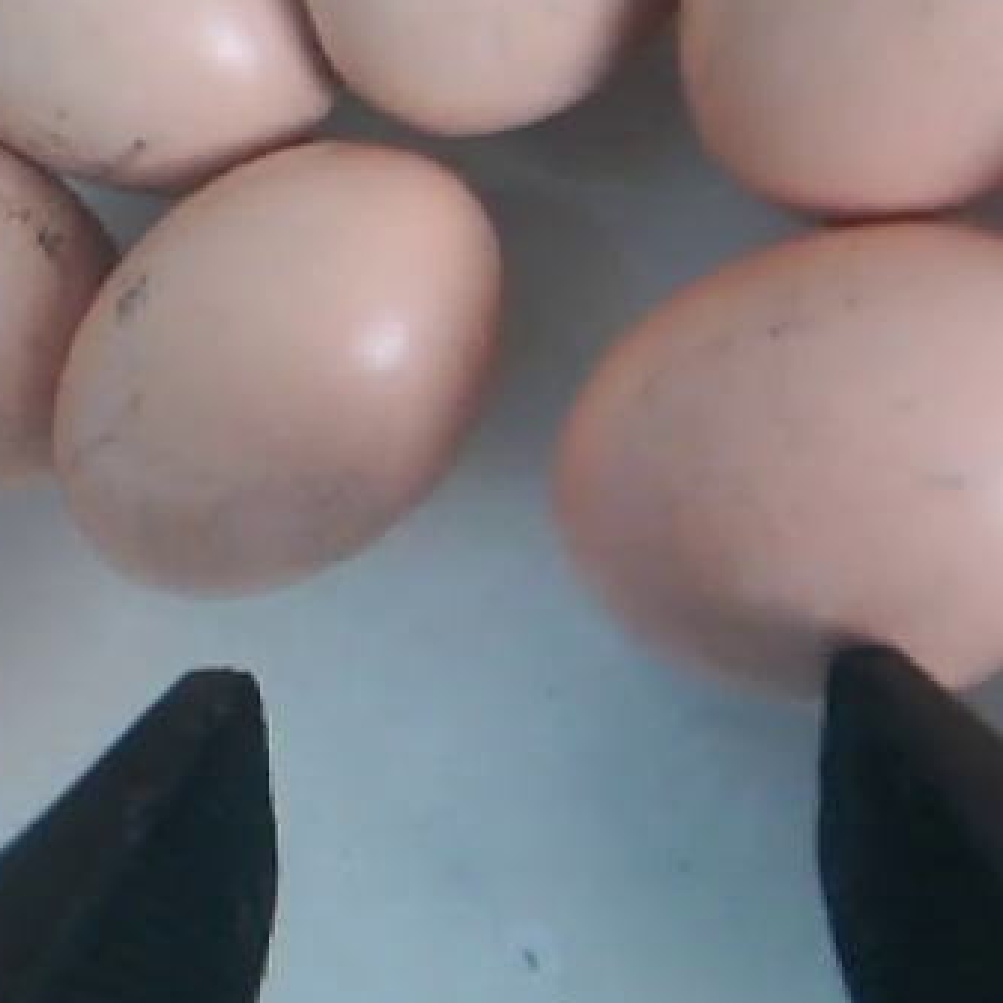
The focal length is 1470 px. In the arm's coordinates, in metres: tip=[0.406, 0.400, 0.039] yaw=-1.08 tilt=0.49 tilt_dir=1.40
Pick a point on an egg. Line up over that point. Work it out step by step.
Egg: pixel (876, 446)
Spot straight below the gripper: (721, 616)
Error right in the picture ≈ 0.025 m
Error up in the picture ≈ 0.028 m
Picture right, in the arm's axes = (cos(yaw), sin(yaw)) = (cos(-1.08), sin(-1.08)) = (0.471, -0.882)
Picture up, in the arm's axes = (-sin(yaw), cos(yaw)) = (0.882, 0.471)
Move = error right × picture right + error up × picture up = 0.025 × (0.471, -0.882) + 0.028 × (0.882, 0.471) = (0.036, -0.009) m
Target = tip + move = (0.406, 0.400) + (0.036, -0.009) = (0.442, 0.391) m
Distance to move = √(0.036² + (-0.009)²) = 0.037 m
Lined up to begin with (within 0.02 m)? 0.037 ≥ 0.02, so no
